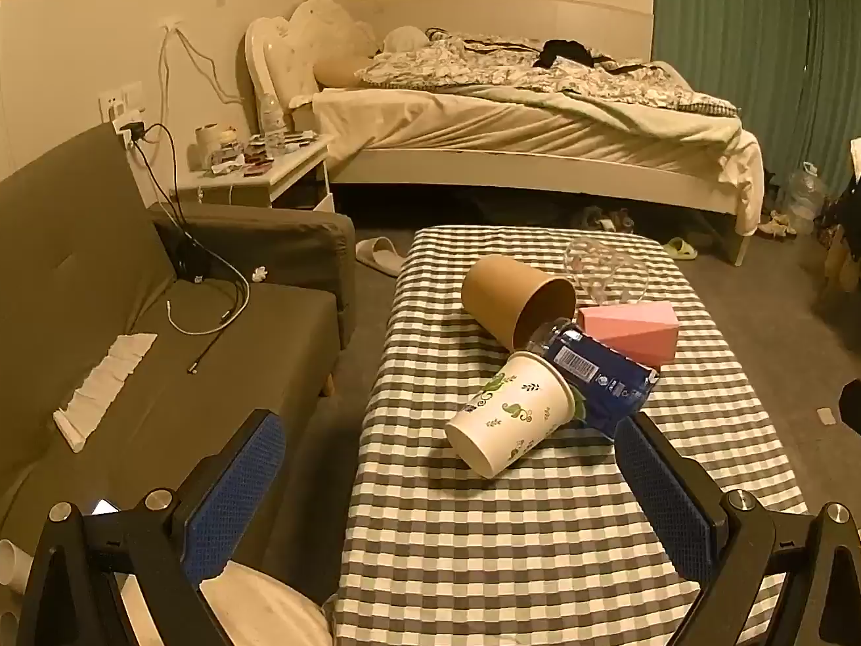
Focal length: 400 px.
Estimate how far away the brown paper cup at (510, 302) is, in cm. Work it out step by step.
Physical span ≈ 7.6 cm
Edges: (485, 329), (542, 271)
Span in the image = √((542 − 485)² + (329 − 271)²) = 81 px
Distance = focal length × physical span ÷ span in the image = 400 × 7.6 ÷ 81 = 37.5 cm
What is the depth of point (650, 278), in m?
0.51
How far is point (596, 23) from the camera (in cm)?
217.4
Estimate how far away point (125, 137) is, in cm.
68.5
